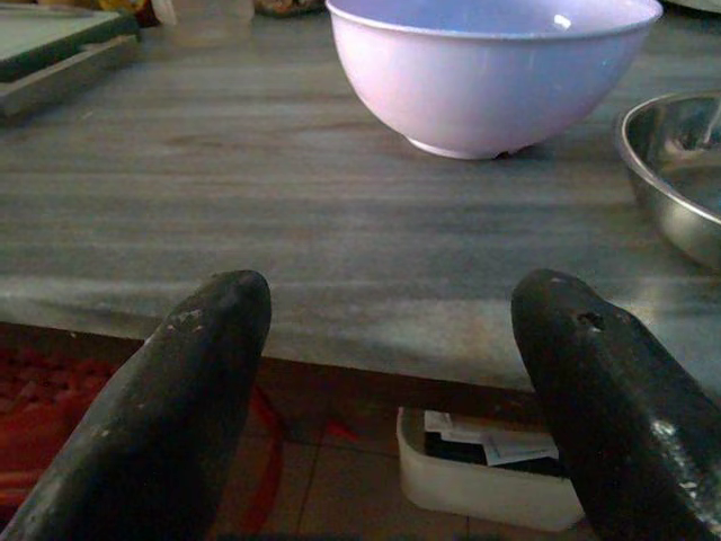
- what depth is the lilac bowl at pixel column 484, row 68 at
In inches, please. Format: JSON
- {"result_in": 6.3}
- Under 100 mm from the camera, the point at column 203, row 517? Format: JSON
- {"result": true}
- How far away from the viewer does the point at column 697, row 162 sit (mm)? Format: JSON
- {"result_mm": 195}
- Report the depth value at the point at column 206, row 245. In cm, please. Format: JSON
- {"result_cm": 16.8}
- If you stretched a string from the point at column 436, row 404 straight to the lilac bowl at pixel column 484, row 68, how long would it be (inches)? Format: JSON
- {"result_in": 4.5}
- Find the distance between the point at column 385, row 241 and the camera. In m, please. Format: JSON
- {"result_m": 0.169}
